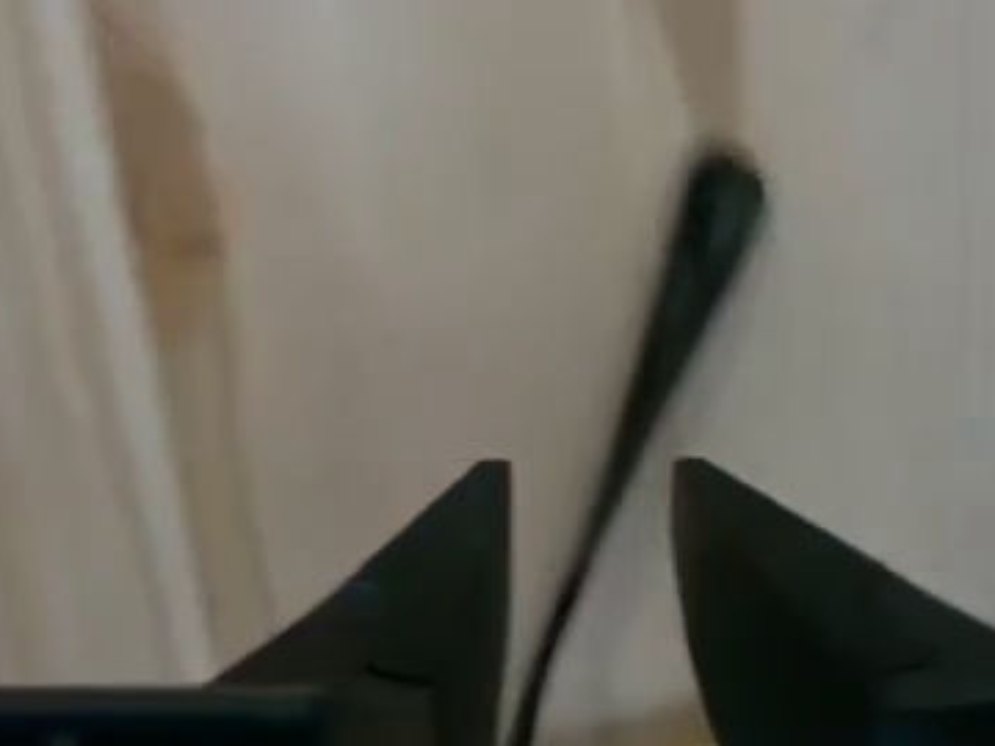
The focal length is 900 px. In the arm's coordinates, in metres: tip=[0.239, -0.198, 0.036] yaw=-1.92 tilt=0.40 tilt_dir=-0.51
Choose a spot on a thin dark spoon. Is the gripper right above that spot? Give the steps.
Thin dark spoon: pixel (664, 368)
Spot straight below the gripper: (555, 466)
Gap right in the picture ≈ 0.019 m
Gap up in the picture ≈ 0.017 m
Picture right, in the arm's axes = (cos(yaw), sin(yaw)) = (cos(-1.92), sin(-1.92)) = (-0.342, -0.940)
Picture up, in the arm's axes = (-sin(yaw), cos(yaw)) = (0.940, -0.342)
Move = gap right × picture right + gap up × picture up = 0.019 × (-0.342, -0.940) + 0.017 × (0.940, -0.342) = (0.009, -0.024) m
Target = tip + move = (0.239, -0.198) + (0.009, -0.024) = (0.248, -0.222) m
Distance to move = √(0.009² + (-0.024)²) = 0.026 m
Lined up (within 0.02 m)? 0.026 ≥ 0.02, so no
